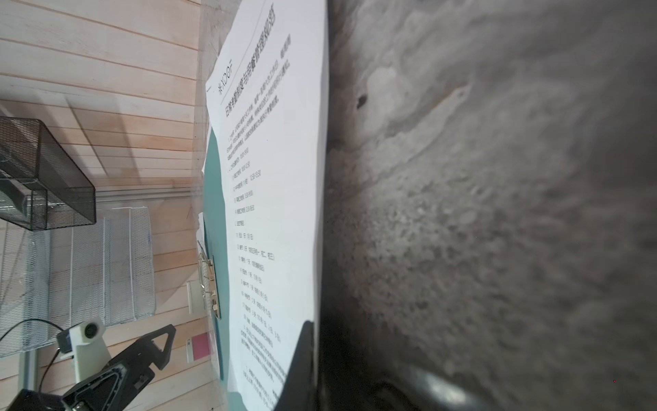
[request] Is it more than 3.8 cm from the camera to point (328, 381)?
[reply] yes
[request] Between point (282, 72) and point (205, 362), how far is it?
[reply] 98.7 cm
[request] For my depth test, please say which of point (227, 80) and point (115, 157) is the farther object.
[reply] point (115, 157)
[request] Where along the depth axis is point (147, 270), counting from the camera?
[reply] 73.3 cm
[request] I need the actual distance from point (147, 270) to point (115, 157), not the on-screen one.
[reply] 33.7 cm
